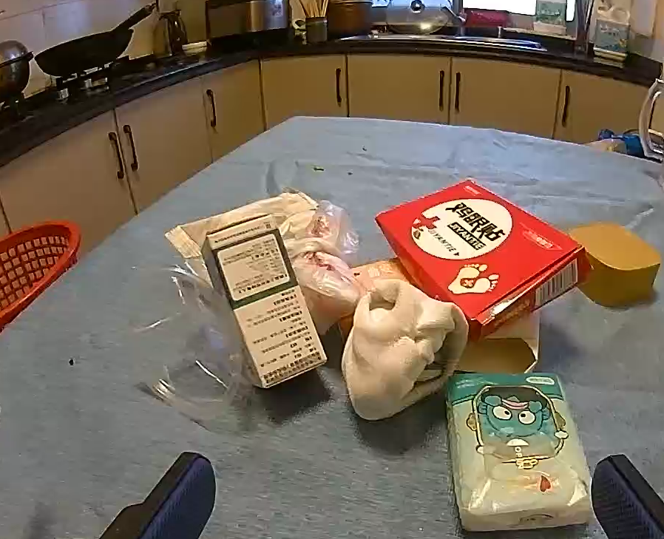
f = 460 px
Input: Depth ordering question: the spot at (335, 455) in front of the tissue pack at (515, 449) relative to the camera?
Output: no
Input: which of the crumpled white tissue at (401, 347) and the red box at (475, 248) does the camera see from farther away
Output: the red box
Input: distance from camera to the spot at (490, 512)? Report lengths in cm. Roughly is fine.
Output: 14 cm
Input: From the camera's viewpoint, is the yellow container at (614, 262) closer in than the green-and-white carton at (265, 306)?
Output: no
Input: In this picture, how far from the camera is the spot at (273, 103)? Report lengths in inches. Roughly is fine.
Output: 67 in
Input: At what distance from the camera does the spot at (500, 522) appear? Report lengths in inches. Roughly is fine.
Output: 5 in
